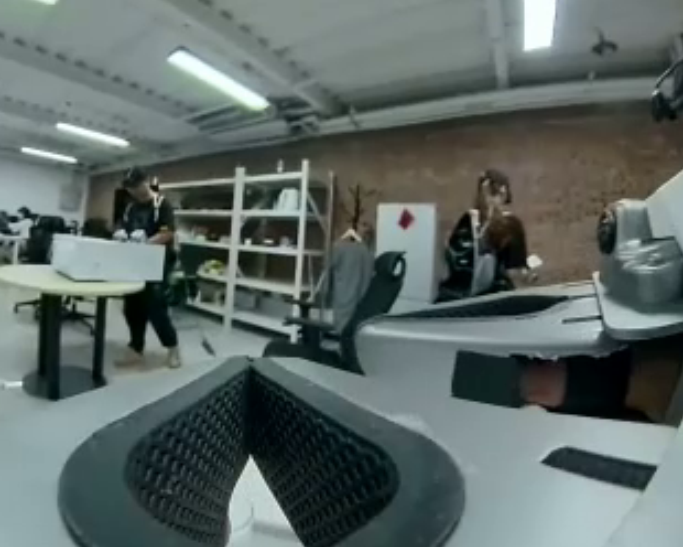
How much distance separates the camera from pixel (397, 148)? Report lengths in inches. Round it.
About 144 in.
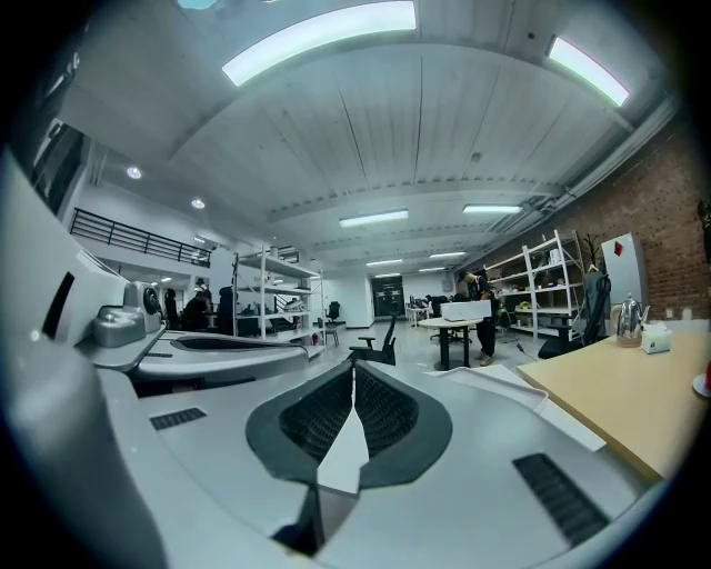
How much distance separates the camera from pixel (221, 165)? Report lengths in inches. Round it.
About 61 in.
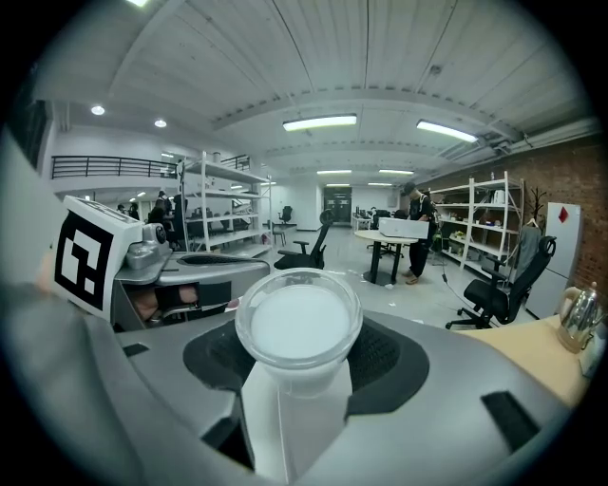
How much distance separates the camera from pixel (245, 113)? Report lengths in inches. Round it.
About 73 in.
